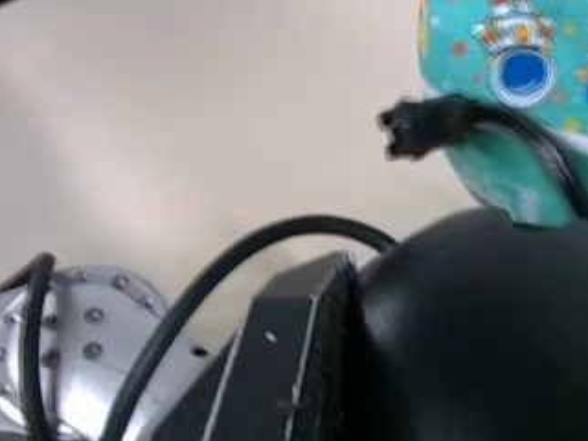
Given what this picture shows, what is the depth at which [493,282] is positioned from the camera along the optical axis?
0.075 m

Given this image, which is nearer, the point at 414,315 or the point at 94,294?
the point at 414,315

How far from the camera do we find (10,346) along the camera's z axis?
0.786ft

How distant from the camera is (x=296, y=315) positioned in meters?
0.076

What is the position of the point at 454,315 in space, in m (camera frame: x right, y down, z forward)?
(0.017, 0.010, 0.073)

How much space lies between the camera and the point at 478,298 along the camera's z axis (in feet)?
0.243

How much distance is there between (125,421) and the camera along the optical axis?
0.646 feet

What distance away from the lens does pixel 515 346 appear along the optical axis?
7.0cm

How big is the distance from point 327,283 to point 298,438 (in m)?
0.023

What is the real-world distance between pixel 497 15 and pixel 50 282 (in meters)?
0.164

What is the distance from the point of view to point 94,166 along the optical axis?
450 mm

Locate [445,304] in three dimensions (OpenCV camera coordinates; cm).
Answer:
(1.6, 0.9, 7.5)

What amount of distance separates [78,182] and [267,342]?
1.288ft

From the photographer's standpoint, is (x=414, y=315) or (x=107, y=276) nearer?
(x=414, y=315)

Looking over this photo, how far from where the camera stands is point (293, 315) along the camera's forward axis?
0.248 feet

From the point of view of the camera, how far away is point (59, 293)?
0.787 feet

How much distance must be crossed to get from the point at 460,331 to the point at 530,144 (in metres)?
0.154

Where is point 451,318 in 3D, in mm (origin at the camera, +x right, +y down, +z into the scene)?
(17, 10, 73)

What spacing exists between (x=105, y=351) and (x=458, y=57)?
14.4 cm

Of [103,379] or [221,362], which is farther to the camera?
[103,379]
